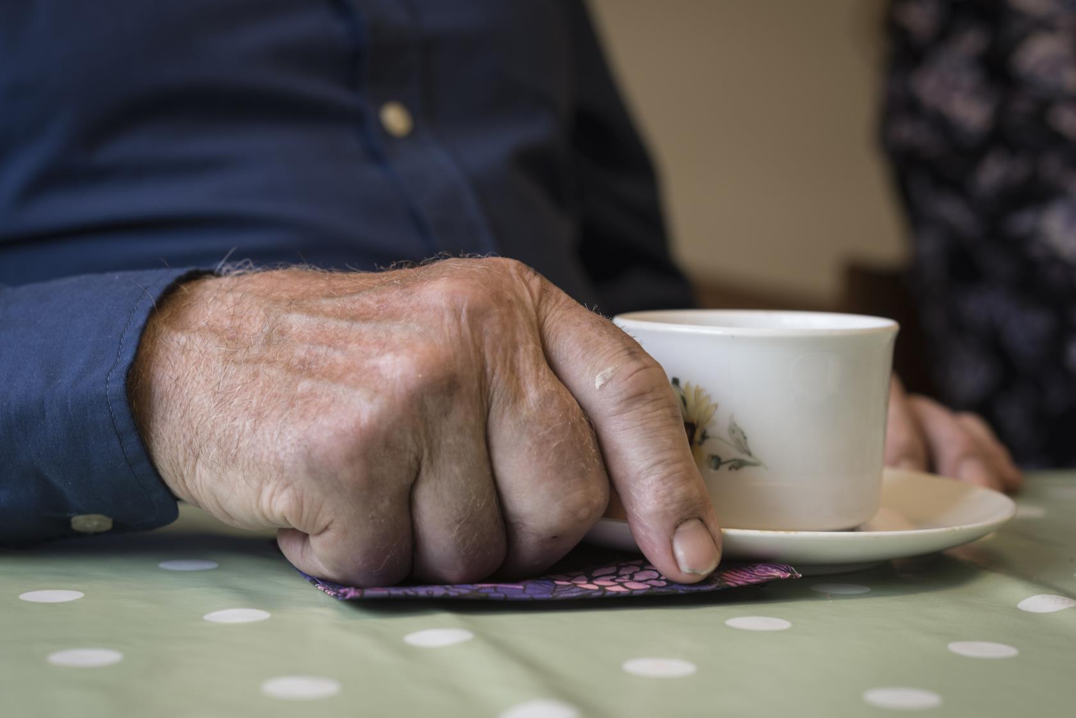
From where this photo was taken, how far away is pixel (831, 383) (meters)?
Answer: roughly 0.420 m
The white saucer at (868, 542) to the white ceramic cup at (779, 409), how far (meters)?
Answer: roughly 0.050 m
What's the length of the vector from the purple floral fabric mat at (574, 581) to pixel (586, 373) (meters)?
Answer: roughly 0.054 m
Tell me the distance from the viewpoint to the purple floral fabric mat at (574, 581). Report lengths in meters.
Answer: roughly 0.383 m
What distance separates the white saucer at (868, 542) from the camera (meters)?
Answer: roughly 0.388 m
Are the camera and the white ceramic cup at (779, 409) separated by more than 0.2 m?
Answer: yes
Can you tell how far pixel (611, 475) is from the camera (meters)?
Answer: roughly 0.393 m
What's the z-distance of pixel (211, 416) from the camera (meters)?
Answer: roughly 0.388 m
